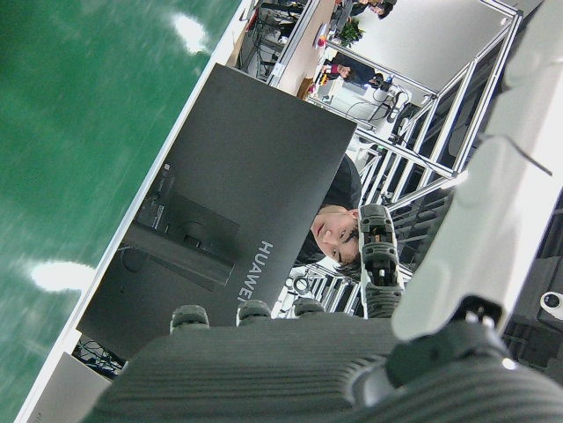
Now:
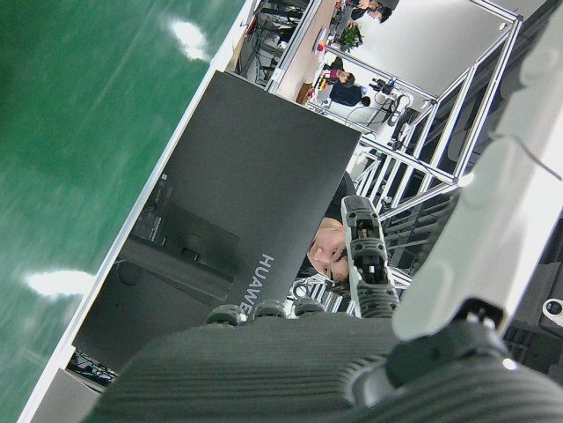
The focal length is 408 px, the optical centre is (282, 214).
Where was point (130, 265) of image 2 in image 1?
[134, 252]
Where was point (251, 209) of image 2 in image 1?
[251, 197]
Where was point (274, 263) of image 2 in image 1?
[274, 250]
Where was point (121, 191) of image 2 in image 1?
[131, 169]
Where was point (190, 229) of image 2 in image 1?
[192, 217]
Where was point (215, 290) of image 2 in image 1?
[216, 275]
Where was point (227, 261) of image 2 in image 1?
[228, 248]
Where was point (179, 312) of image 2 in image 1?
[181, 298]
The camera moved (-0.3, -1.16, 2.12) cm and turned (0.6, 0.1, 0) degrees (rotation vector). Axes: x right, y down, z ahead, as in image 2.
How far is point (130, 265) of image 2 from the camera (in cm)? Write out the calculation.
In image 1: (134, 252)
Lens distortion: small
Corrected for the turn = (134, 252) rotated by (-0.6, -0.1, 0) degrees = (133, 256)
Parallax in y = 256 - 265 = -9 px, too small to triangulate
Depth by eye: about 65.6 cm
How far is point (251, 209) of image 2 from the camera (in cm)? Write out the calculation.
In image 1: (251, 197)
Lens distortion: small
Corrected for the turn = (251, 197) rotated by (-0.6, -0.1, 0) degrees = (250, 201)
Parallax in y = 201 - 209 = -8 px, too small to triangulate
Depth by eye: about 60.1 cm
